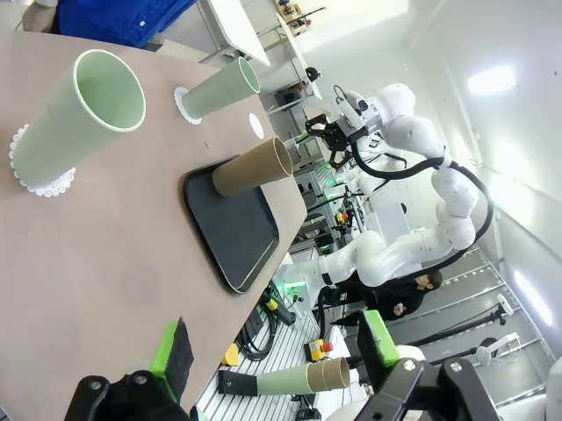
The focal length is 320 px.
### Find the depth of pixel (x=437, y=303). Report lengths in m.
Around 4.1 metres.

### Find the depth of pixel (x=503, y=394). Report lengths in m.
Around 2.2 metres.

### Find the depth of pixel (x=517, y=235). Report lengths in m.
Around 3.3 metres.

### Find the depth of pixel (x=367, y=137). Report lengths in m.
Around 0.8 metres.

### Find the depth of pixel (x=161, y=193). Report lengths in m.
Around 0.5 metres.

### Find the depth of pixel (x=32, y=373). Report lengths in m.
Around 0.2 metres.

### how about pixel (x=489, y=289), is it farther than 6.2 metres from the camera
Return a boolean.
False

